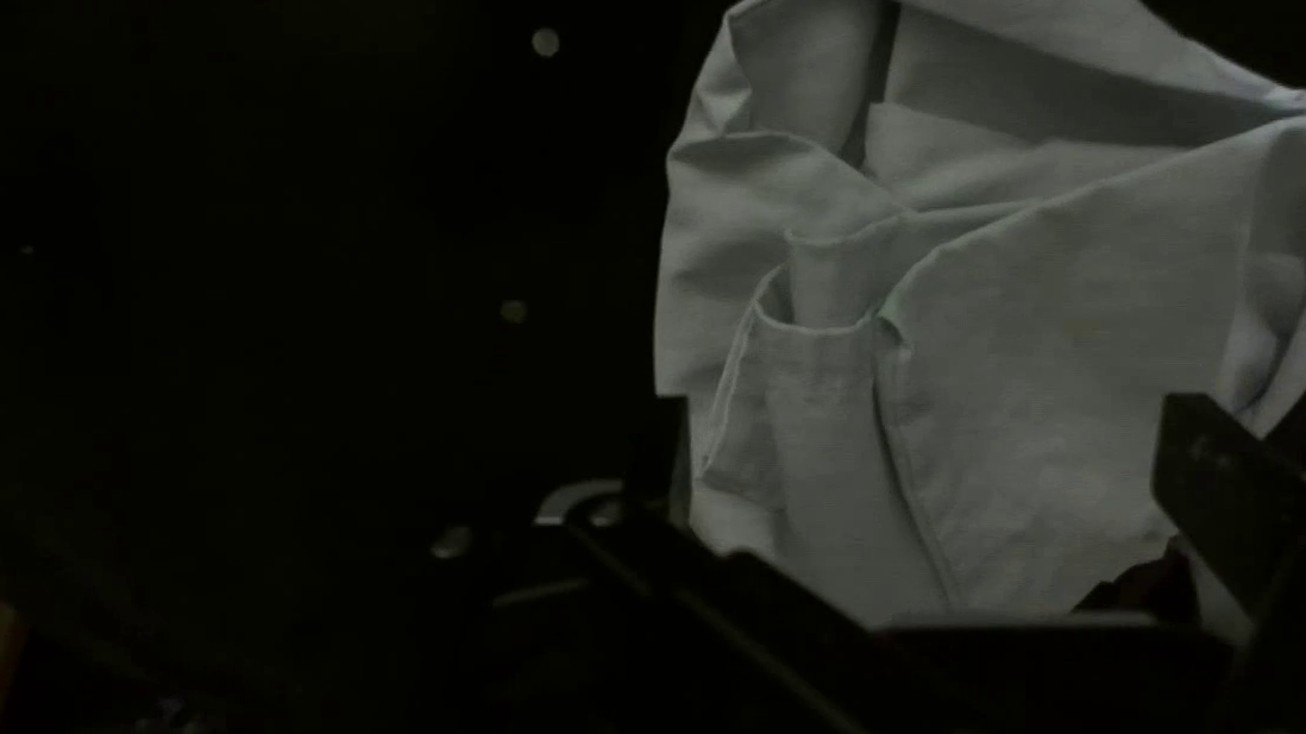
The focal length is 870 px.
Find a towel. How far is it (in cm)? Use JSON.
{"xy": [1055, 356], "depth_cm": 22.0}
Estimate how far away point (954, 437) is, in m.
0.224
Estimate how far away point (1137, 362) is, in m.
0.220
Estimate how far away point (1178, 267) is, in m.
0.208
